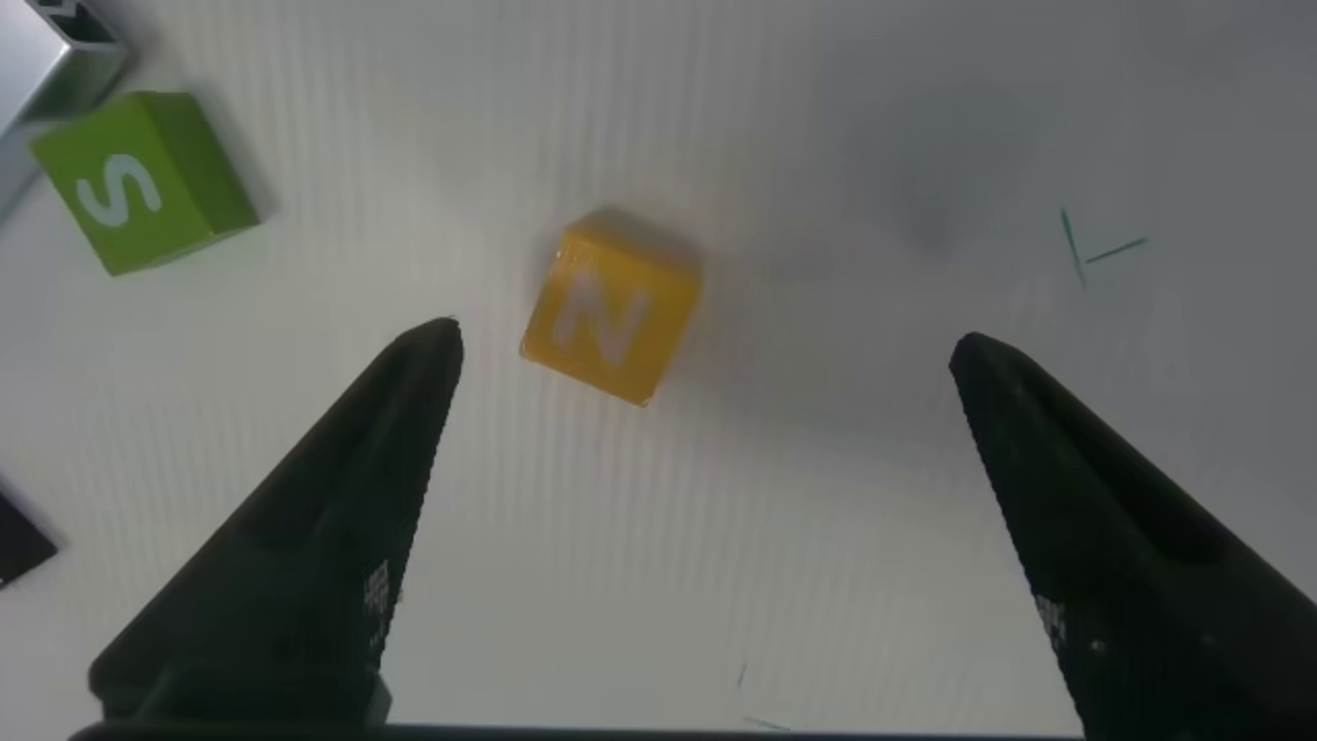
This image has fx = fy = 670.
The real-world width of the block at (134,163) is close to 3.2 cm.
The distance from the camera to the block at (134,163) is 13.0 cm.
